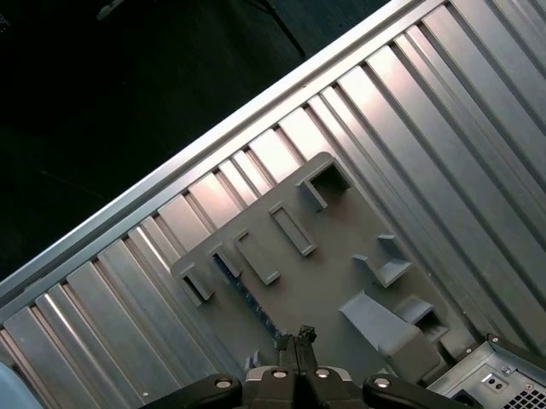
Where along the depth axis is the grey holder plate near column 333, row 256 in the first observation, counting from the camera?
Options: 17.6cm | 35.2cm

35.2cm

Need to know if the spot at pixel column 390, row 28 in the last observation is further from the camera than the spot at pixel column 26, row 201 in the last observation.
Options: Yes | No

No

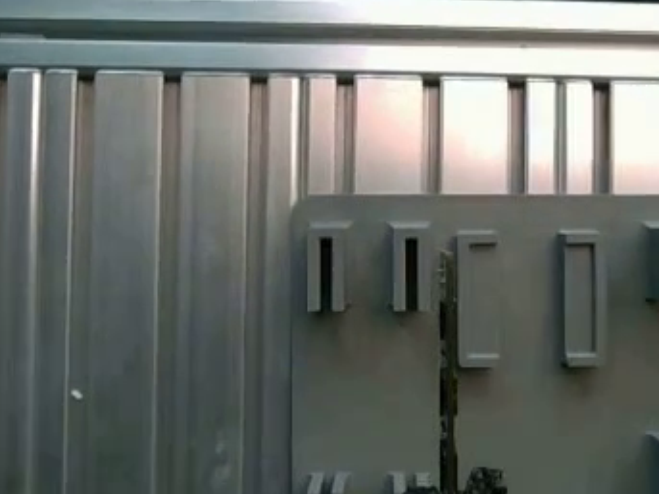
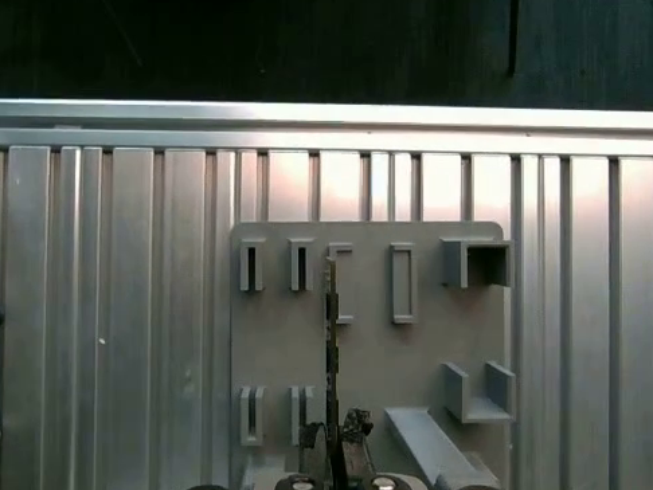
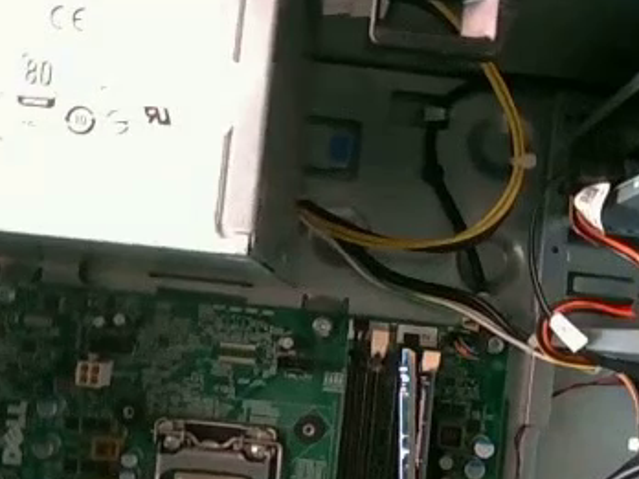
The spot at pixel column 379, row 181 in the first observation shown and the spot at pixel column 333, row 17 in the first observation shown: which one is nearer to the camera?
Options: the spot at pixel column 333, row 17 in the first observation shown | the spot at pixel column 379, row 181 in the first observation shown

the spot at pixel column 379, row 181 in the first observation shown

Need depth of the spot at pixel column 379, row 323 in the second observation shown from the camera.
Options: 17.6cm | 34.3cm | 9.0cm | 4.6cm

34.3cm

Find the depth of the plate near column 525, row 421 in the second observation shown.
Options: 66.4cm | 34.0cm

34.0cm

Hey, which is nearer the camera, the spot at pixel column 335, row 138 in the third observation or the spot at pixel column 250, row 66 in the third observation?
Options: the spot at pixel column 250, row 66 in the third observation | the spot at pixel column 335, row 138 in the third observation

the spot at pixel column 335, row 138 in the third observation

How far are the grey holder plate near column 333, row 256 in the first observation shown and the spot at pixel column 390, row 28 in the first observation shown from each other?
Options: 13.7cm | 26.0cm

26.0cm

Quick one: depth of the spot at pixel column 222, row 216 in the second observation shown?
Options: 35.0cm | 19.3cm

35.0cm

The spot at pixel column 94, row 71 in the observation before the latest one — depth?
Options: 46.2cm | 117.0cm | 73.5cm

117.0cm

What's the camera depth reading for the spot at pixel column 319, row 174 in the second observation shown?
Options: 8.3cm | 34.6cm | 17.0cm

34.6cm

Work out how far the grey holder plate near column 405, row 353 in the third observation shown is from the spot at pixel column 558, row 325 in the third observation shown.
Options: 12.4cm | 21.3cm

12.4cm

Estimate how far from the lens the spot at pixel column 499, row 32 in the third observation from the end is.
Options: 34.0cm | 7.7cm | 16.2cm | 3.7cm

34.0cm

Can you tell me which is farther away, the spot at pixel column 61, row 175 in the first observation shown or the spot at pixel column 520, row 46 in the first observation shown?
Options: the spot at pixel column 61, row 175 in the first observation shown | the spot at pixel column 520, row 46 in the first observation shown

the spot at pixel column 61, row 175 in the first observation shown

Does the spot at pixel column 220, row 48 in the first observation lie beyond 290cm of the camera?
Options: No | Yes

No

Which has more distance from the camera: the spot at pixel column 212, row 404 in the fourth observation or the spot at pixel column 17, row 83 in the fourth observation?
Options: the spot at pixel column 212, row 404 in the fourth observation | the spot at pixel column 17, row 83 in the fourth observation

the spot at pixel column 212, row 404 in the fourth observation

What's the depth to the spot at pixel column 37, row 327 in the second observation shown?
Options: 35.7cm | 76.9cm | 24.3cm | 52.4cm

35.7cm

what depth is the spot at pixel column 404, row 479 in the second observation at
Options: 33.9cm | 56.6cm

33.9cm

